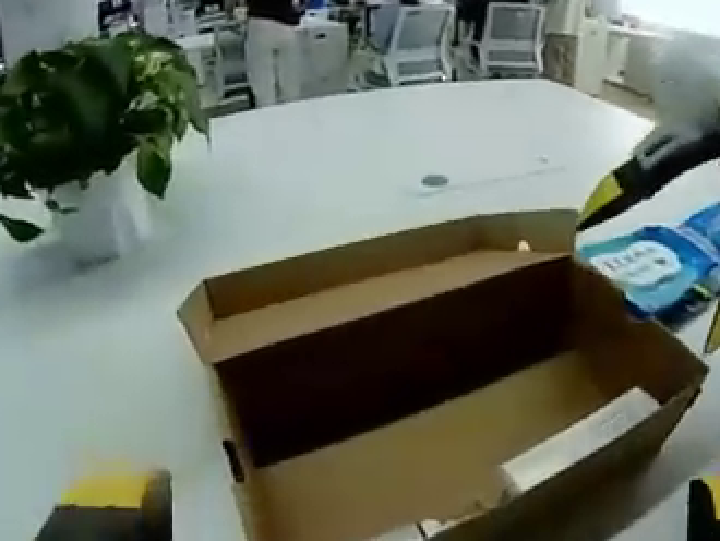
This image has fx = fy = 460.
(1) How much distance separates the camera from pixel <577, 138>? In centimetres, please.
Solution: 81.6 cm.
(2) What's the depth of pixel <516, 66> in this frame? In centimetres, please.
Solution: 299.0 cm.
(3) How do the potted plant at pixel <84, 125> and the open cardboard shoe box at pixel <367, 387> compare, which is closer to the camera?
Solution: The open cardboard shoe box.
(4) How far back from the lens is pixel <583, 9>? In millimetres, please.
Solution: 2848 mm.
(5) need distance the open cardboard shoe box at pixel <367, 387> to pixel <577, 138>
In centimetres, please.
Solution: 73.2 cm.
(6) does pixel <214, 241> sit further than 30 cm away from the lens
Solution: Yes.
